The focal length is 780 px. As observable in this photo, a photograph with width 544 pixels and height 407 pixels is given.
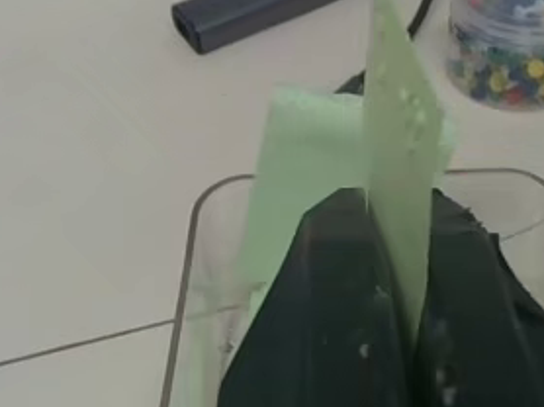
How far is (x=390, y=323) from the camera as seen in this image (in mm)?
66

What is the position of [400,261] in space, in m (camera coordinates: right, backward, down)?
(0.012, -0.073, 0.006)

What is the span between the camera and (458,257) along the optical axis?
71 mm

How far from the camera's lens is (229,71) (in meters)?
0.352

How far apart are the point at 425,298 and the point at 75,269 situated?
222 mm

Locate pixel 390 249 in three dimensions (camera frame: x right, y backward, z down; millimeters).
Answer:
(12, -76, 5)

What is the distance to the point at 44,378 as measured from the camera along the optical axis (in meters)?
0.242

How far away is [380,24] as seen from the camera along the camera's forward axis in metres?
0.087

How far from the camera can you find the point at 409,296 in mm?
70

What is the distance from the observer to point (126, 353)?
245 millimetres

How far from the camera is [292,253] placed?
7.6cm

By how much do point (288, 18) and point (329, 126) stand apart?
17.8 cm

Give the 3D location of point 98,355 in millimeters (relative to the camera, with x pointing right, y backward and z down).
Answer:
(-54, -246, 47)

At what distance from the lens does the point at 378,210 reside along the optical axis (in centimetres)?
8.1

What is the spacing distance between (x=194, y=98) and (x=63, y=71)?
7.2 cm
